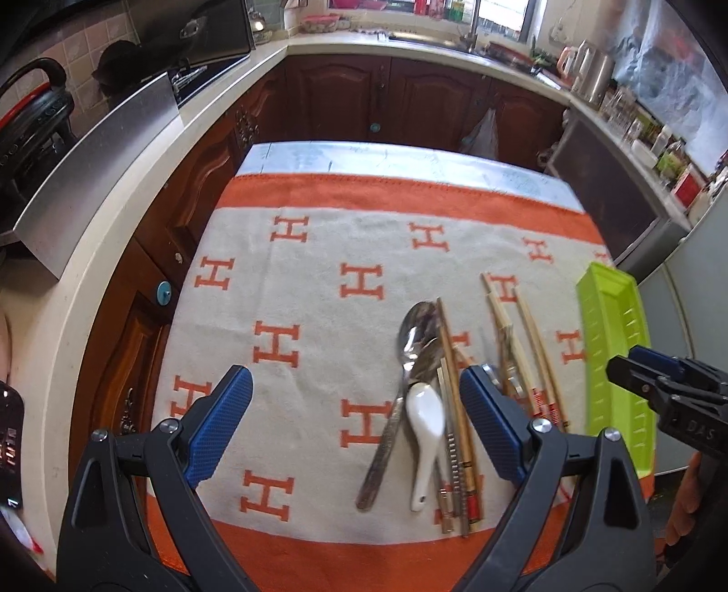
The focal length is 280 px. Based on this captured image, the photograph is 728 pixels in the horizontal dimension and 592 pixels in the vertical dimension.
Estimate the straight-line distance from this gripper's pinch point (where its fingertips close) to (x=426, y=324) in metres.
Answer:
0.138

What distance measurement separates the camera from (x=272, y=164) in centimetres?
41.7

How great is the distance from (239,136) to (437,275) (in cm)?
53.7

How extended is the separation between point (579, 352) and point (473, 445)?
0.193 meters

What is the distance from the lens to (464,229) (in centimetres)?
35.3

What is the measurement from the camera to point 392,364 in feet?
0.845

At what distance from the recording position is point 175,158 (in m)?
0.311

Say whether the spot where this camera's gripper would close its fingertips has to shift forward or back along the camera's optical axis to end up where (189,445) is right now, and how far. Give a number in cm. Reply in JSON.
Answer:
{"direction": "back", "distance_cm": 6.7}

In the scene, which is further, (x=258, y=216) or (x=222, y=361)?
(x=258, y=216)

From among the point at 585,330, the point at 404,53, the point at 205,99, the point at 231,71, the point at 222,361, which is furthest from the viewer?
the point at 404,53

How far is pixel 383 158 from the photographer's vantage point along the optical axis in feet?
1.424

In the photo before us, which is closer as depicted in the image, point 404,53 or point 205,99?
point 205,99

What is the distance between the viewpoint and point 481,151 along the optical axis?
92.4 centimetres

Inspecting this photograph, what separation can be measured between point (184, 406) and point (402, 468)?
21.5cm

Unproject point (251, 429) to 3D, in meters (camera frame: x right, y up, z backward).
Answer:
(-0.095, -0.130, -0.218)

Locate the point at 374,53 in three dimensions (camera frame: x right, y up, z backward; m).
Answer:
(0.059, 0.755, -0.678)

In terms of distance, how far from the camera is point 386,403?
23.8cm

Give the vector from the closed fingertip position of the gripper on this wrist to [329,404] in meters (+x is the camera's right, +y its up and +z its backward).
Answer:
(-0.024, -0.072, -0.105)

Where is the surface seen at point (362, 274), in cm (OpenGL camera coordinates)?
(0.7, 1.3, -30.8)

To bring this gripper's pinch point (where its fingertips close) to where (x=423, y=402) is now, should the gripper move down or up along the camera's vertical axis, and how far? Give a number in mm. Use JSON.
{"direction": "down", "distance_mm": 66}

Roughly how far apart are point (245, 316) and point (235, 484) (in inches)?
6.72

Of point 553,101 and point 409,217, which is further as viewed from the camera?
point 553,101

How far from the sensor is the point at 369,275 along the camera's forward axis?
1.010ft

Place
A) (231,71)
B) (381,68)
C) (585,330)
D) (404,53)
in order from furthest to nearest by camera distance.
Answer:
(381,68), (404,53), (231,71), (585,330)

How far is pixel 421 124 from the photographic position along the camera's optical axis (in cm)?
90.8

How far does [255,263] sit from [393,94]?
0.853 metres

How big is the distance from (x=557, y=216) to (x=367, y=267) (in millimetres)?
368
